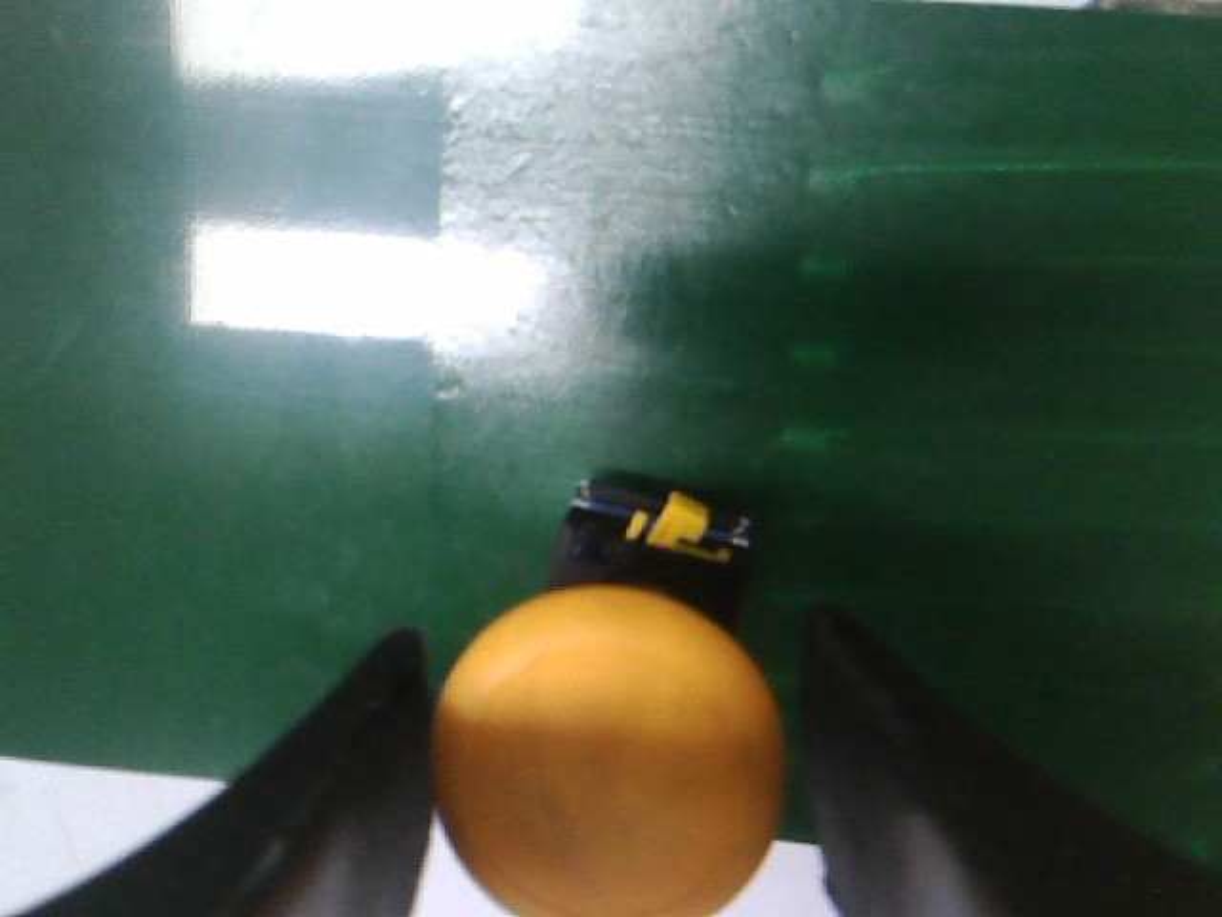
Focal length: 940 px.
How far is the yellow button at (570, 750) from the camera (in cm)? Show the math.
Real span ≈ 3.9 cm
Edge pixels: (434, 750), (783, 750)
Apparent span = 783 - 434 = 349 px
Distance = focal length × real span / apparent span = 940 × 3.9 / 349 = 10.5 cm
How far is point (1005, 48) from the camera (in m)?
0.155
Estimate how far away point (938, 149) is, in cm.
15.7
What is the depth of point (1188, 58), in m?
0.153
